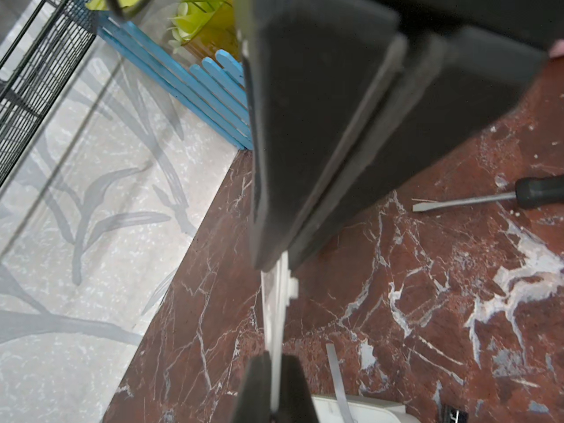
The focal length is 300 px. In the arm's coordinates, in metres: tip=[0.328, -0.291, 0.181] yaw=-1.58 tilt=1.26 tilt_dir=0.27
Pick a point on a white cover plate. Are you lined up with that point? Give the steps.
White cover plate: pixel (277, 320)
Spot straight below the gripper: (440, 415)
Error right in the picture ≈ 0.013 m (measured in the arm's xy plane; from this camera angle, the point appears left of the landing spot)
Error up in the picture ≈ 0.008 m
Picture right, in the arm's axes = (cos(yaw), sin(yaw)) = (cos(-1.58), sin(-1.58)) = (-0.009, -1.000)
Picture up, in the arm's axes = (-sin(yaw), cos(yaw)) = (1.000, -0.009)
Move = error right × picture right + error up × picture up = 0.013 × (-0.009, -1.000) + 0.008 × (1.000, -0.009) = (0.008, -0.013) m
Target = tip + move = (0.328, -0.291) + (0.008, -0.013) = (0.336, -0.304) m
Distance to move = √(0.008² + (-0.013)²) = 0.015 m
Lined up (within 0.02 m)? 0.015 < 0.02, so yes
